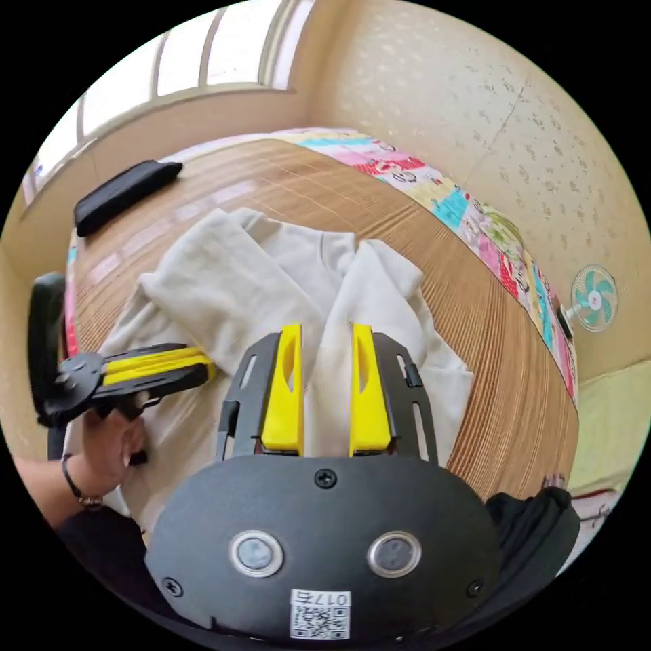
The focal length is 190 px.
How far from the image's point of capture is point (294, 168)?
17.58 inches

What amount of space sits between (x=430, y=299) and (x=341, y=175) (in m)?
0.466

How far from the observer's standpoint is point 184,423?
0.169 m

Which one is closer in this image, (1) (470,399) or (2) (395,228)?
(1) (470,399)

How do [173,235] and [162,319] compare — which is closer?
[162,319]

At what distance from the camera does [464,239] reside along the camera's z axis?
1.603 feet

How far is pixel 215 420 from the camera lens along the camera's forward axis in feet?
0.585

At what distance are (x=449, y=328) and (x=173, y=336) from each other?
1.459 feet

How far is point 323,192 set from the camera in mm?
408

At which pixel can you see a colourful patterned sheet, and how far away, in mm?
(475, 224), 599 mm

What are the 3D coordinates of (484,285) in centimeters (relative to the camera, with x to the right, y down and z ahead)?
(44.3, -12.7, 40.4)

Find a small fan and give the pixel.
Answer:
(594, 297)

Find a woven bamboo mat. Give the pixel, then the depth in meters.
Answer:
(434, 271), 0.365 meters

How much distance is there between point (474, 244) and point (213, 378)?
0.809 meters

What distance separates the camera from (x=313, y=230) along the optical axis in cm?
30.7

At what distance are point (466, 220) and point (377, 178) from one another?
0.429 meters

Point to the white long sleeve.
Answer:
(271, 285)

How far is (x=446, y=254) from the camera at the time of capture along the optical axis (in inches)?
16.10

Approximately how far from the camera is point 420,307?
0.286 meters

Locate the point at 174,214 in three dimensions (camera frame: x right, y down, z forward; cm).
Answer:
(-33.9, -26.7, 30.4)

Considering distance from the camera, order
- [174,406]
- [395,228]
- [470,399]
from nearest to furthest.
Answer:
[174,406]
[470,399]
[395,228]
